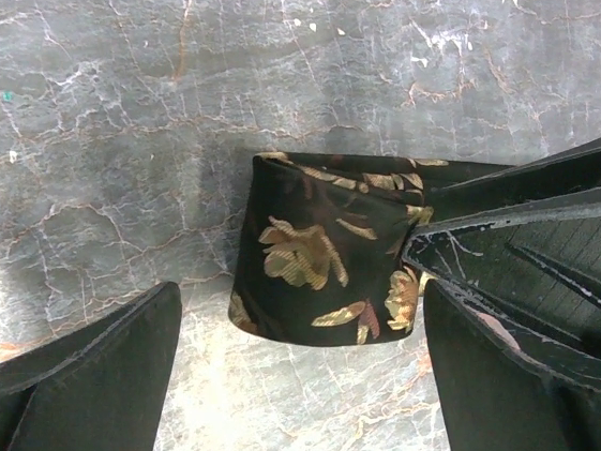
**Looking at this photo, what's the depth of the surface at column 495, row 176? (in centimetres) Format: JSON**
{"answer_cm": 17.7}

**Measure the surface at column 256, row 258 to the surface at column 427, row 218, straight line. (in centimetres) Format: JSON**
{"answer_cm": 7.0}

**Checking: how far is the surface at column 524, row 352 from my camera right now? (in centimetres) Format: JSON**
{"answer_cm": 8.6}

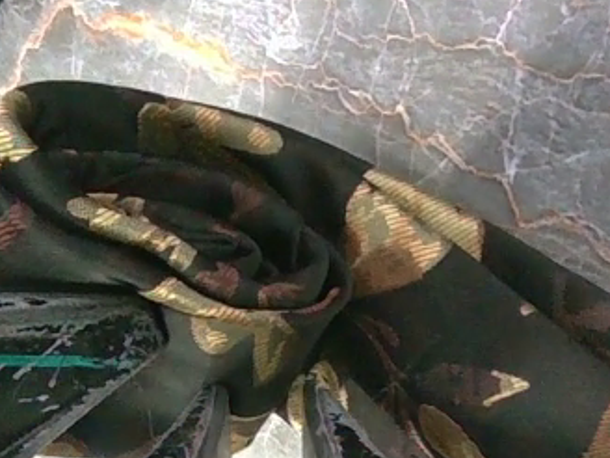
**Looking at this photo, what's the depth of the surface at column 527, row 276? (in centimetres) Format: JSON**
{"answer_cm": 13.6}

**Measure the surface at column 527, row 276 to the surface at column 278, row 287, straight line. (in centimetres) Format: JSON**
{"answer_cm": 4.2}

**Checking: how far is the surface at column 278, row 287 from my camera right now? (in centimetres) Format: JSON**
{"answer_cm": 13.4}

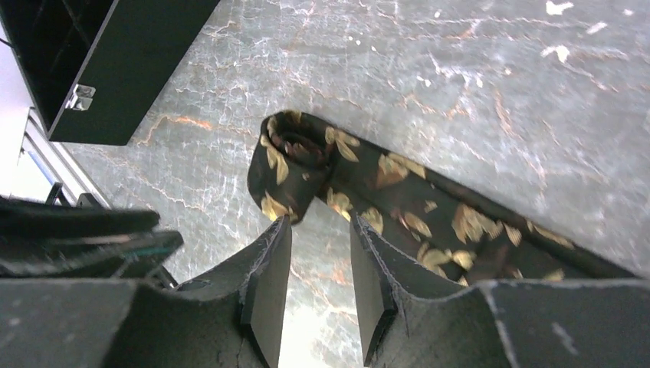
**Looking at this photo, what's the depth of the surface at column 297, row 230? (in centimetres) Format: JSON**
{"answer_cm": 27.1}

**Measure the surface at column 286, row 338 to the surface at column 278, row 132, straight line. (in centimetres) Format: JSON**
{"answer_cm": 17.6}

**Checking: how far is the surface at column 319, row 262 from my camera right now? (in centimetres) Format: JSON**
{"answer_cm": 26.2}

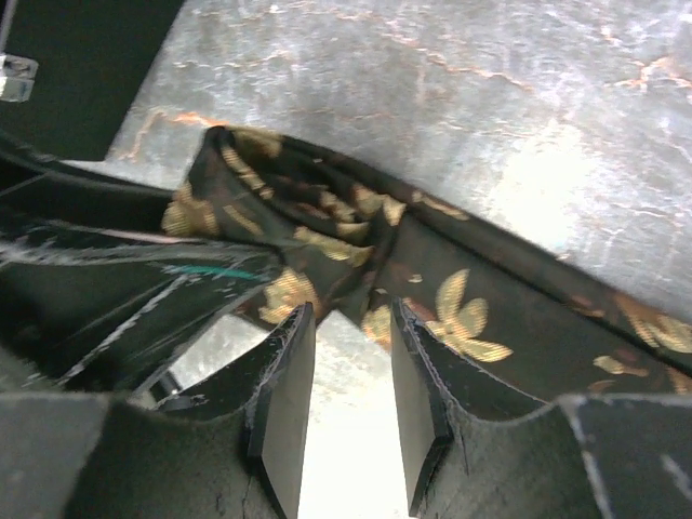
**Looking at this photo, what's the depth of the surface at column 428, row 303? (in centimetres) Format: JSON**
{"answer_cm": 17.5}

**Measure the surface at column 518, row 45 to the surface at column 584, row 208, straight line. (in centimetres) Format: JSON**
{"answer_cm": 5.9}

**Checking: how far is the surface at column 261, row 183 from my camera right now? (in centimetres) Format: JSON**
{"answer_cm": 15.7}

